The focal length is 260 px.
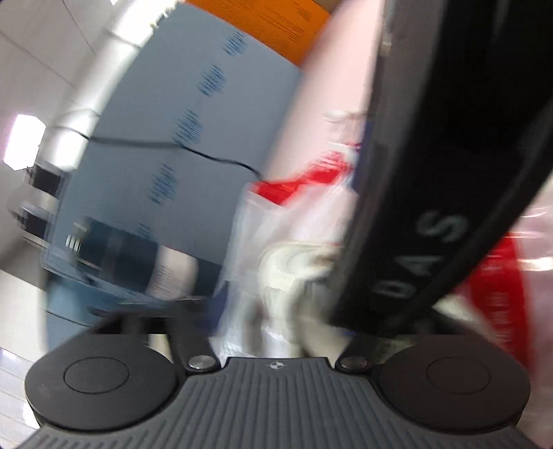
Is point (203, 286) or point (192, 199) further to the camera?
point (192, 199)

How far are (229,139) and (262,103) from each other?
0.288 feet

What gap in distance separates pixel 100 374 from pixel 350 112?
0.31m

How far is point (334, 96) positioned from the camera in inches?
12.51

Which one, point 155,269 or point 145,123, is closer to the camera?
point 155,269

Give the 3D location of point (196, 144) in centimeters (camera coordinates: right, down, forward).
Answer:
(-11.7, -11.8, 35.1)

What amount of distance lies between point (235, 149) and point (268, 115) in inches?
3.36

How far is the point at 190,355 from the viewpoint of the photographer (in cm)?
6.2

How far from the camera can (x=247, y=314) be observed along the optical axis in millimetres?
243

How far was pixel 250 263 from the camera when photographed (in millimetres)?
270

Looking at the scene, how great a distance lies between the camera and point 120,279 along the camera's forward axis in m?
0.25

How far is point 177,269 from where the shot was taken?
0.28m

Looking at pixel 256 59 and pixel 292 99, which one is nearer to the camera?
pixel 256 59

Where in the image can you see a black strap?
(425, 192)

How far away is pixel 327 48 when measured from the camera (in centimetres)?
38.7

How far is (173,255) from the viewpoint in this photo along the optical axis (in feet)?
0.95

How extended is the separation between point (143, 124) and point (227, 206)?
0.578 feet

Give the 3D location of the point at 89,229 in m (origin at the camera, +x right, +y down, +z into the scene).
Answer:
(-0.212, 0.004, 0.237)
